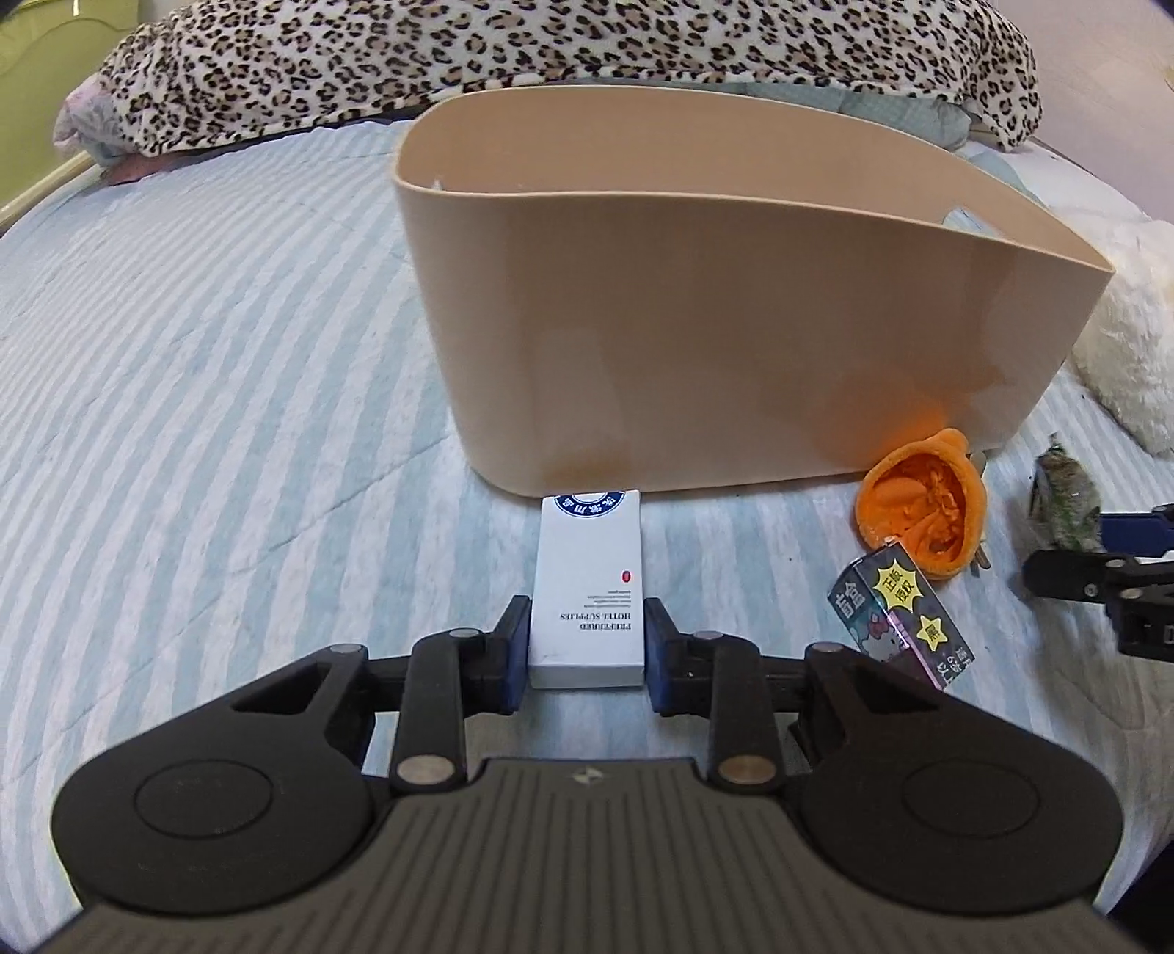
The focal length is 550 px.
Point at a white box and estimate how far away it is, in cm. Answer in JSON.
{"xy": [588, 577], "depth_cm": 14.7}
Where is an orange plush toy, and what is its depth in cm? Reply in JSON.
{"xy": [923, 498], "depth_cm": 18.2}
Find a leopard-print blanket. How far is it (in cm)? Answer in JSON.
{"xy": [307, 78], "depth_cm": 48.2}
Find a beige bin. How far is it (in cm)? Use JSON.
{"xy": [670, 289], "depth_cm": 12.6}
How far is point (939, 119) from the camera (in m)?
0.551
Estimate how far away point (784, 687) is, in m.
0.092
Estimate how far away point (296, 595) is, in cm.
16.3
